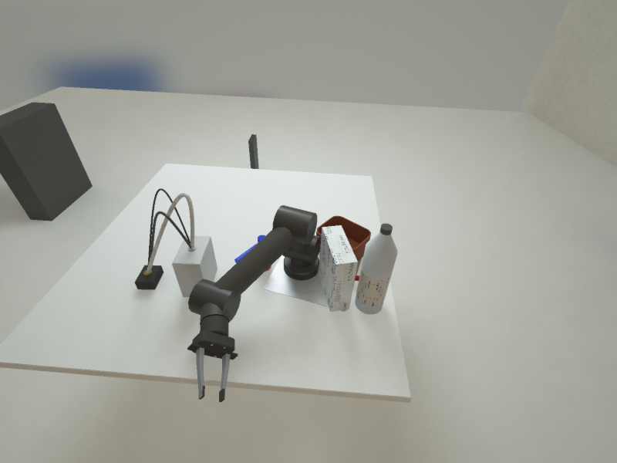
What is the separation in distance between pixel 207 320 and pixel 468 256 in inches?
82.83

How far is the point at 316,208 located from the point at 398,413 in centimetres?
102.4

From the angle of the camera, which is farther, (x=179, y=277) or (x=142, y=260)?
(x=142, y=260)

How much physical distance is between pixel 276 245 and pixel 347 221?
421 millimetres

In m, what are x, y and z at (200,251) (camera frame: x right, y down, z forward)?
(-0.326, 0.060, 0.956)

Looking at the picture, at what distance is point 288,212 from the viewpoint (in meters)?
0.899

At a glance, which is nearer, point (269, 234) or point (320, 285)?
point (269, 234)

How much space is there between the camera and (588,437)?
141.7 cm

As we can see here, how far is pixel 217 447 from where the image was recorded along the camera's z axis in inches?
52.79

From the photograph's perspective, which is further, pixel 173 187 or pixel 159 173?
pixel 159 173

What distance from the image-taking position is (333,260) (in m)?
0.869

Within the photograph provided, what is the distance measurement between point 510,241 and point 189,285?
246.3 centimetres

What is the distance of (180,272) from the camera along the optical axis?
3.062 feet

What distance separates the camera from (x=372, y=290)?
2.983 ft

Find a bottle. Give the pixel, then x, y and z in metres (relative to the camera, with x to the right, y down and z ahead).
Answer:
(375, 271), at (0.184, 0.108, 0.861)

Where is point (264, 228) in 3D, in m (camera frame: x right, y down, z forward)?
(-0.179, -0.014, 1.295)

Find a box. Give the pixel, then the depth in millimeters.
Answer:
[336, 268], 858 millimeters

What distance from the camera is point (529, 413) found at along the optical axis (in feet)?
4.889

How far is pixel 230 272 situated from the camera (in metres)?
0.863
